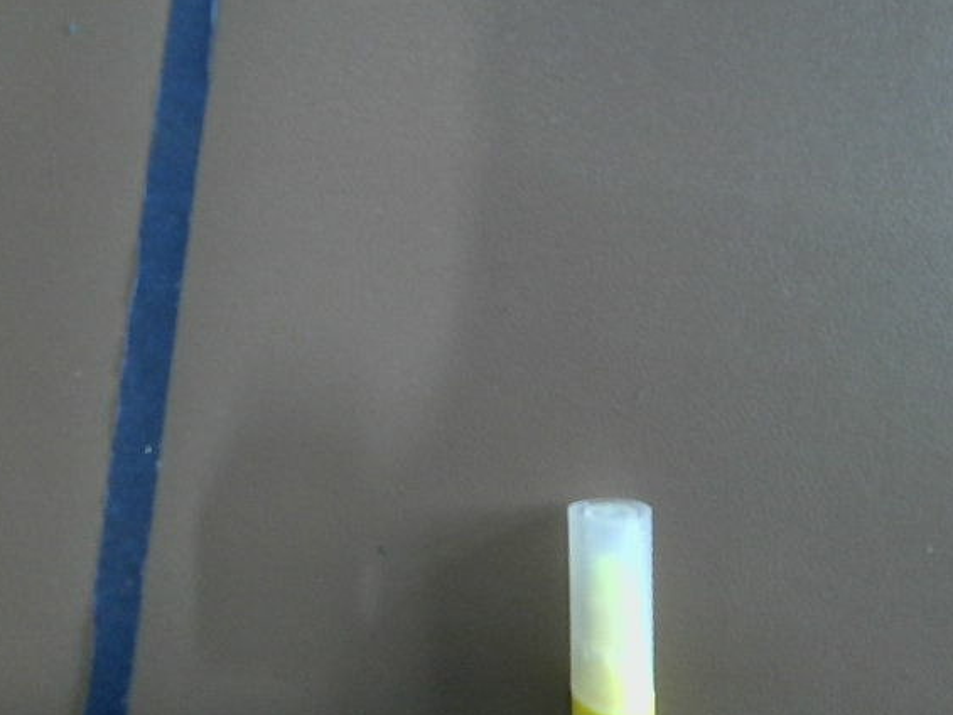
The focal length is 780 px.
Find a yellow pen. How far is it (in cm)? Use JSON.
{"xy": [611, 530], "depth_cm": 14.7}
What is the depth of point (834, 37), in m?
0.149
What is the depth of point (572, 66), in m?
0.151
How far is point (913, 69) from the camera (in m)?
0.149
